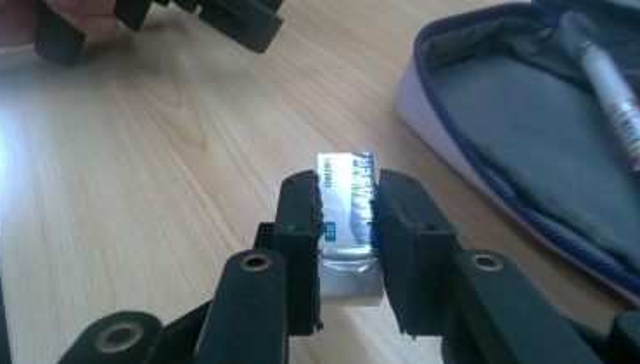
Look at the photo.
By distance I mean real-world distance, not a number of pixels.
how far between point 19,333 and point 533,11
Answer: around 11.6 inches
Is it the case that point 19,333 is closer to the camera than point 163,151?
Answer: yes
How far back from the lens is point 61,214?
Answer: around 6.8 inches
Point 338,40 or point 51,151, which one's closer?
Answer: point 51,151
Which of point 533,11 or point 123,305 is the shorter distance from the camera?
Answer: point 123,305
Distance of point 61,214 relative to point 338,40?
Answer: around 7.6 inches
